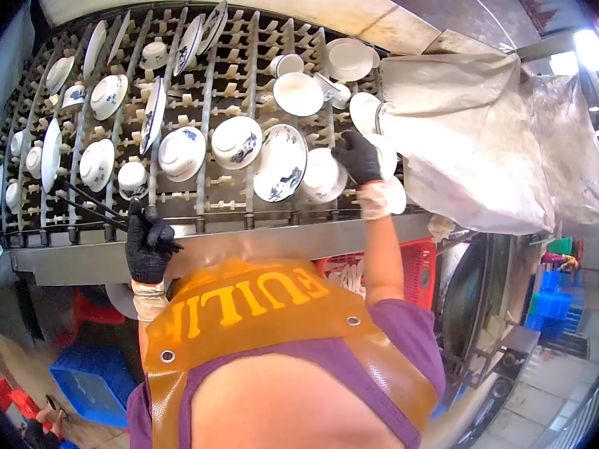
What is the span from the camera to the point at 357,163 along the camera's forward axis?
0.430 m

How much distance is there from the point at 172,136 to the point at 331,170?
1.064 feet

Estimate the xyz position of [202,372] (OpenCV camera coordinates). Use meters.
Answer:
(-0.081, 0.124, 0.150)

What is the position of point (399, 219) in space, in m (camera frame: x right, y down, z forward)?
(0.315, -0.015, 0.677)

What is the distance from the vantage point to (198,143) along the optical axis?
38.8cm

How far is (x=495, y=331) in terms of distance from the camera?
127.3 centimetres

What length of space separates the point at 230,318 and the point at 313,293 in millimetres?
98

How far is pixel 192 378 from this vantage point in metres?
0.146

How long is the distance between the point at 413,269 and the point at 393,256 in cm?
60.9

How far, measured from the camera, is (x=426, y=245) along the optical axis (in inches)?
33.08

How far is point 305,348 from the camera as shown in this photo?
0.568ft

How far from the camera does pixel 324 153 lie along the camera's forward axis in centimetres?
47.1

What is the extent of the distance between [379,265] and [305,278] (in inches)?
6.65

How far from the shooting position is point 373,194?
386mm

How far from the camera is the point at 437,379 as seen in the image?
0.508 feet

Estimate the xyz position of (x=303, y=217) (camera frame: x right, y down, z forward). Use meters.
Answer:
(0.008, -0.017, 0.532)

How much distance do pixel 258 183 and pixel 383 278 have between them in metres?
0.318
